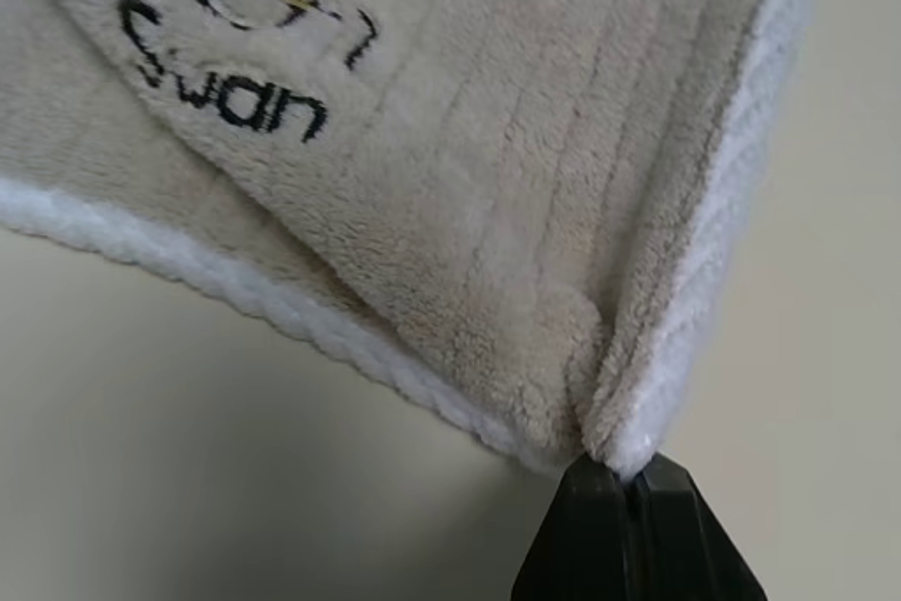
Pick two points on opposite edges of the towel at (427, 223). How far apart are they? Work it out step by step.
Actual span ≈ 14.0 cm
Edge pixels: (7, 223), (740, 223)
Apparent span = 740 - 7 = 733 px
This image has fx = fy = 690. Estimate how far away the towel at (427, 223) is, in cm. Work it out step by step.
Distance = focal length × actual span / apparent span = 690 × 14.0 / 733 = 13.2 cm
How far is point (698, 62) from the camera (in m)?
0.14
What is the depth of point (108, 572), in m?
0.13
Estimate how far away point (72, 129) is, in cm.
12.7
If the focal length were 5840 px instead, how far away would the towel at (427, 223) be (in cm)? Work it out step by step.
Distance = focal length × actual span / apparent span = 5840 × 14.0 / 733 = 111.5 cm
